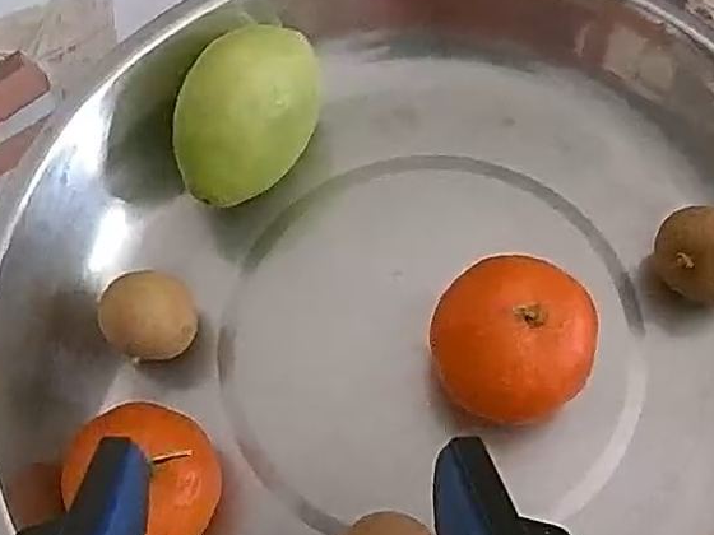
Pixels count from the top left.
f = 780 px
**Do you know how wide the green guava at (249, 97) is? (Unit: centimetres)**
3.9

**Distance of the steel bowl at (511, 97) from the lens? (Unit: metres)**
0.228

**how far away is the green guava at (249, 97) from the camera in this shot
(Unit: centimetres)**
20.1

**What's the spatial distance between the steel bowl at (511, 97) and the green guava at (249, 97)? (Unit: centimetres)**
8.3

